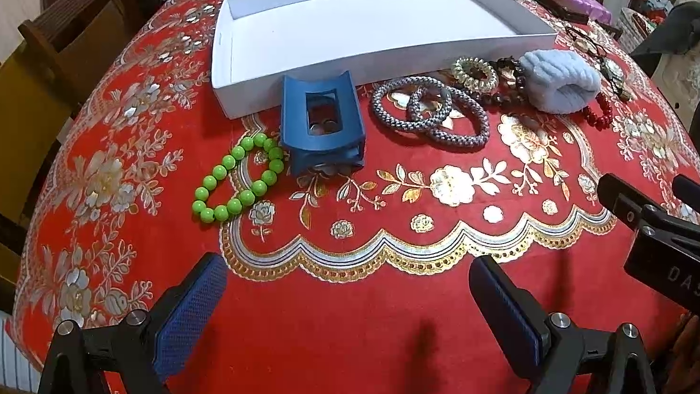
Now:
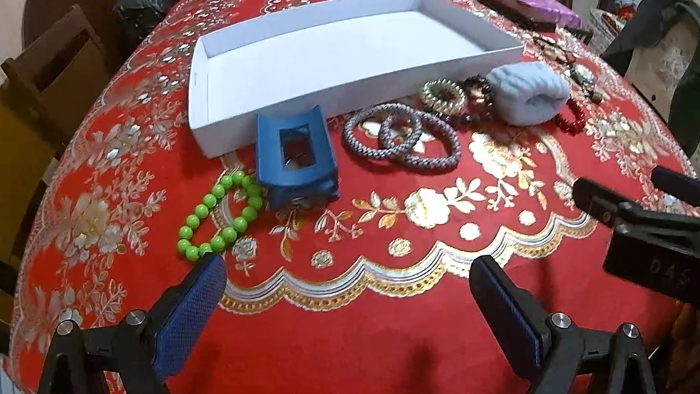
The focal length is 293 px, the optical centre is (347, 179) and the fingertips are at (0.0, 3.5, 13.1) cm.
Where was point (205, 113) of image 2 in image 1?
[228, 74]
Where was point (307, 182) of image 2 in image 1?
[331, 148]
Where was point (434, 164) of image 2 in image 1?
[462, 142]
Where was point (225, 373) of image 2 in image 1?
[235, 341]
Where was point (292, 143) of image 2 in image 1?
[318, 108]
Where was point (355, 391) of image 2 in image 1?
[364, 371]
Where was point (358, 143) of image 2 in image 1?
[386, 113]
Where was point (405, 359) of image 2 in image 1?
[416, 341]
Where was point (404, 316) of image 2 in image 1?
[420, 295]
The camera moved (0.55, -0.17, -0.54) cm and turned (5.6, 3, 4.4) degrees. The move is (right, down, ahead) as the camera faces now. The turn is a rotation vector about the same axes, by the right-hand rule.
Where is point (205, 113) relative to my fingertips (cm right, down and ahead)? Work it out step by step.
Match in image 1: (228, 74)
Lens distortion: too large to triangulate
Depth ~ 24.5 cm
Right of the camera ~ -13.2 cm
Down from the camera ~ -6.1 cm
Offset = (right, down, depth) - fingertips = (-13.2, -6.1, 24.5) - (0.0, 3.5, 13.1) = (-13.2, -9.6, 11.4) cm
If I closed now, would that point be between the fingertips? no
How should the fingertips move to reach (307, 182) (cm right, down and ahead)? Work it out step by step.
Match in image 1: (331, 148)
Lens distortion: small
Corrected for the turn = (331, 148) rotated by (-5.6, -3, -4.4) degrees = (314, 179)
Shift in x = 314 - 307 = 7 px, too small to triangulate
Depth ~ 16.7 cm
Right of the camera = (x - centre x) * depth / focal length = (307 - 347) * 16.7 / 293 = -2.3 cm
Down from the camera = (y - centre y) * depth / focal length = (182 - 179) * 16.7 / 293 = 0.2 cm
Offset = (right, down, depth) - fingertips = (-2.3, 0.2, 16.7) - (0.0, 3.5, 13.1) = (-2.3, -3.3, 3.6) cm
If I closed now, would that point be between the fingertips? no
